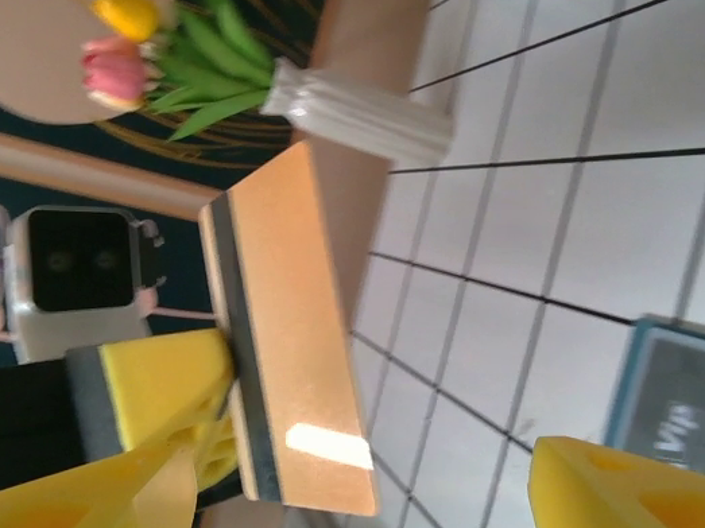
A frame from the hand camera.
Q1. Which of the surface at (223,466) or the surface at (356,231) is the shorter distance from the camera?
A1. the surface at (223,466)

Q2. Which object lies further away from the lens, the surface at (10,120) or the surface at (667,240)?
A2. the surface at (10,120)

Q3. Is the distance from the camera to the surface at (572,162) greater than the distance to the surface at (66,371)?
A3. yes

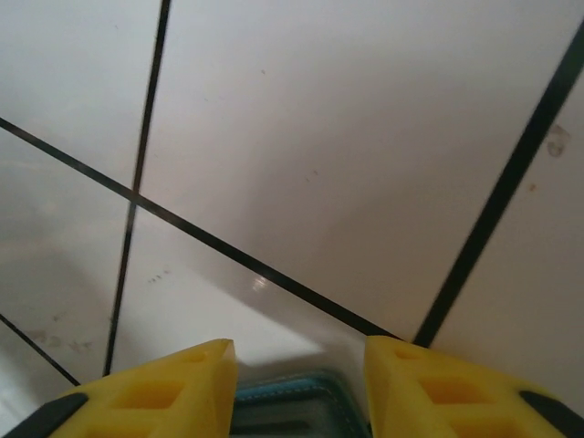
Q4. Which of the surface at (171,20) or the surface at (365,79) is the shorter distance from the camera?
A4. the surface at (365,79)

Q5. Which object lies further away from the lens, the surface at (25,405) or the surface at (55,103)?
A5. the surface at (25,405)

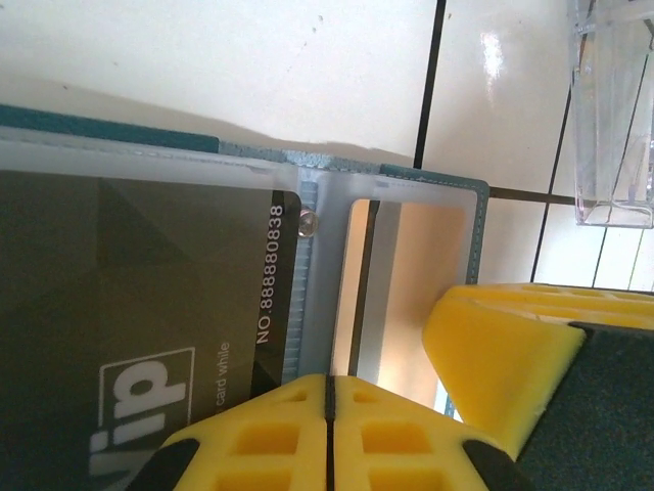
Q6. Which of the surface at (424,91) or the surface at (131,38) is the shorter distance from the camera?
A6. the surface at (131,38)

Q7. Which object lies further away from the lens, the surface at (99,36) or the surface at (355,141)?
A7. the surface at (355,141)

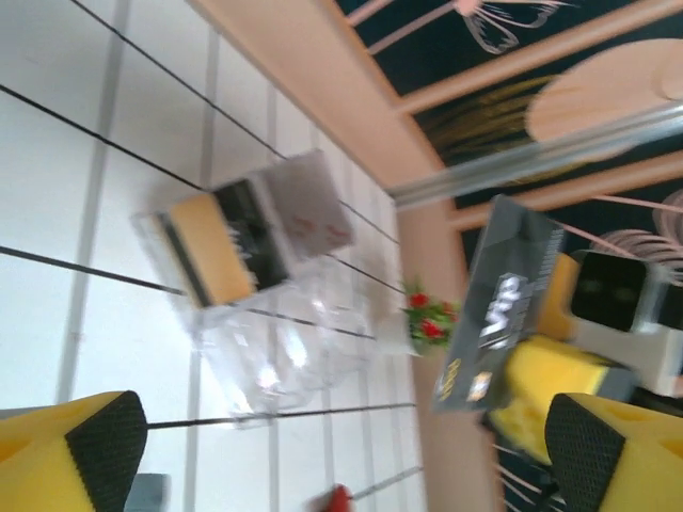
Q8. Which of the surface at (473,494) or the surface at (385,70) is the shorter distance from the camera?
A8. the surface at (385,70)

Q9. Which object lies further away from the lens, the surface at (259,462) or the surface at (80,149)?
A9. the surface at (259,462)

